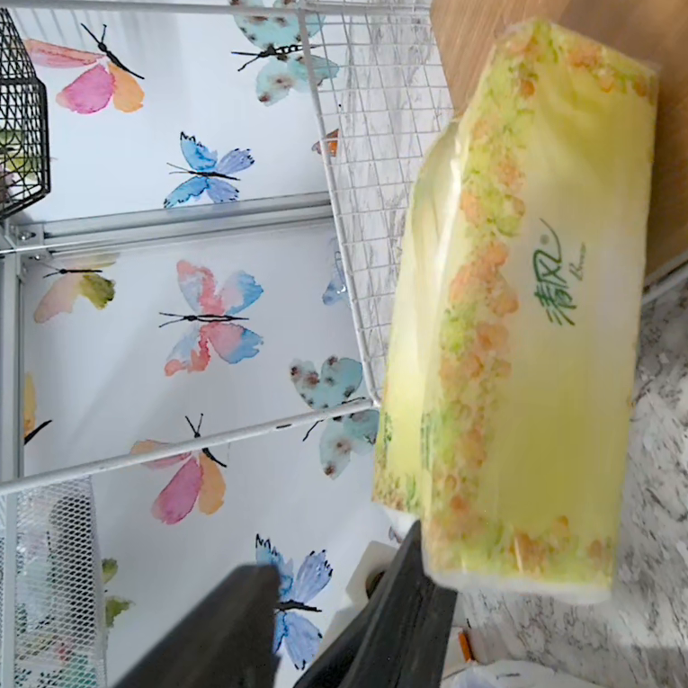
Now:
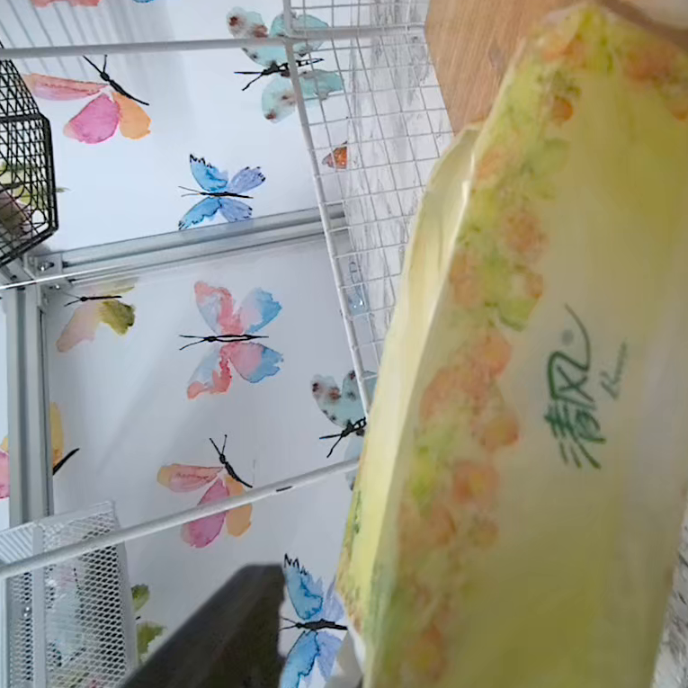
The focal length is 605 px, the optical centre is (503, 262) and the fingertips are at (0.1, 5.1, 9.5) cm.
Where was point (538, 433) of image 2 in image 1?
[531, 304]
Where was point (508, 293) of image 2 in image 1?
[502, 213]
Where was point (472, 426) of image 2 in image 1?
[487, 300]
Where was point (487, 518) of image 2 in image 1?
[503, 359]
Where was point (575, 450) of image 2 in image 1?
[556, 314]
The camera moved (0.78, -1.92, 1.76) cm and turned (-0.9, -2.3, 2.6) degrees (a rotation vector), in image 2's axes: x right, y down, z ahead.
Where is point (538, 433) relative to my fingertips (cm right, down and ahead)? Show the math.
Same point in image 1: (531, 304)
Lens distortion: small
Without the rotation = (531, 304) rotated by (0.9, 2.3, -2.6) degrees = (557, 293)
Shift in y = 293 - 433 = -140 px
Pixels from centre = 293 - 262 = 31 px
Depth = (focal length * move down - pixels from centre * move ahead) / shift = (605 * (-1.92) - 31 * 1.76) / (-140) = (-1161.6 - 54.56) / (-140) = -1216.16 / (-140) = 8.7 cm
Right of the camera = (x - centre x) * depth / focal length = (538 - 503) * 8.7 / 605 = 0.5 cm
Down from the camera = (y - centre y) * depth / focal length = (433 - 262) * 8.7 / 605 = 2.5 cm
From the fingertips = (right, down, depth) - fingertips = (0.5, 2.5, 8.7) - (0.1, 5.1, 9.5) = (0.4, -2.6, -0.8) cm
Would the fingertips close on that exact spot? no
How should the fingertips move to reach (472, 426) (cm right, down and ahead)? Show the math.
Same point in image 1: (487, 300)
Lens distortion: small
Without the rotation = (487, 300) rotated by (0.9, 2.3, -2.6) degrees = (513, 291)
Shift in y = 291 - 426 = -135 px
Pixels from centre = 291 - 262 = 29 px
Depth = (focal length * move down - pixels from centre * move ahead) / shift = (605 * (-1.92) - 29 * 1.76) / (-135) = (-1161.6 - 51.04) / (-135) = -1212.64 / (-135) = 9.0 cm
Right of the camera = (x - centre x) * depth / focal length = (472 - 503) * 9.0 / 605 = -0.5 cm
Down from the camera = (y - centre y) * depth / focal length = (426 - 262) * 9.0 / 605 = 2.4 cm
From the fingertips = (right, down, depth) - fingertips = (-0.5, 2.4, 9.0) - (0.1, 5.1, 9.5) = (-0.6, -2.7, -0.5) cm
Would the fingertips close on that exact spot? no
